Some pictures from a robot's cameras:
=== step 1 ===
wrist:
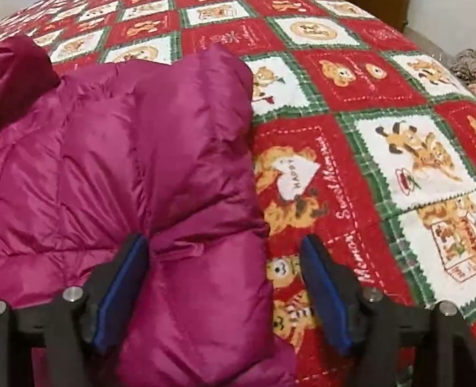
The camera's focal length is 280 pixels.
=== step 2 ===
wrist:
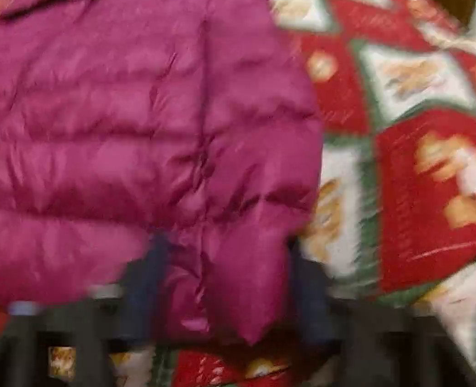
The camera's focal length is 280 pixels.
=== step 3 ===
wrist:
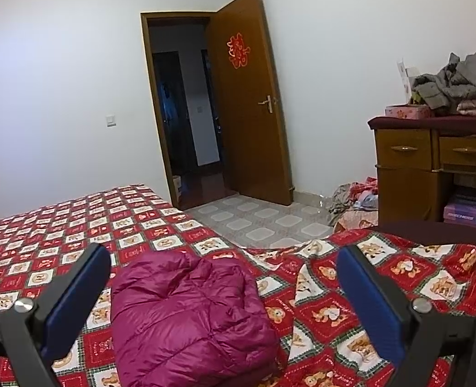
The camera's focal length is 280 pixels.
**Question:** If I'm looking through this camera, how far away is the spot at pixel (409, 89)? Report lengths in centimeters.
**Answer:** 117.8 cm

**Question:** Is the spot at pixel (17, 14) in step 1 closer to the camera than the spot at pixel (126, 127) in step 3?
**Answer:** Yes

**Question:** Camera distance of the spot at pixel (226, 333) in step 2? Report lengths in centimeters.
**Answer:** 10.2 cm

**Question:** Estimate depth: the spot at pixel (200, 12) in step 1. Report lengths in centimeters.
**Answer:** 30.8 cm

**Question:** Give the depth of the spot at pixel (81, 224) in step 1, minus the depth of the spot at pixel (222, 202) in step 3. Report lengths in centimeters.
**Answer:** -286.6 cm

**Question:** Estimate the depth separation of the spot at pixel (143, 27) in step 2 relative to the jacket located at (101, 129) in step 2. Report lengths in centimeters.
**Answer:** 4.6 cm

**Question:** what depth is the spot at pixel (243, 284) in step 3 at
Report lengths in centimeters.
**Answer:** 42.3 cm

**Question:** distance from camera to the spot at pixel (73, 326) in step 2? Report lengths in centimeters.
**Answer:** 6.2 cm

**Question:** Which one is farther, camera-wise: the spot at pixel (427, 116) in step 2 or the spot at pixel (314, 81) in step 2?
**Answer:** The spot at pixel (314, 81) in step 2

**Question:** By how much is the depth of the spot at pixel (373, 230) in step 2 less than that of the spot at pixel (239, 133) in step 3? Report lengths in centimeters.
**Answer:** 274.3 cm

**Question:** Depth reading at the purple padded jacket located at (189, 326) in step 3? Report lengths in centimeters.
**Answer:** 32.5 cm

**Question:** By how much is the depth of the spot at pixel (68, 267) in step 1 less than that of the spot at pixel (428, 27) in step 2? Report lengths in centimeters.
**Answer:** 11.3 cm

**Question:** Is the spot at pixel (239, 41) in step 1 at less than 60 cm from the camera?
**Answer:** Yes

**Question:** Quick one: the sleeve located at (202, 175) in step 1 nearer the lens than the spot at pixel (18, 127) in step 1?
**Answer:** Yes

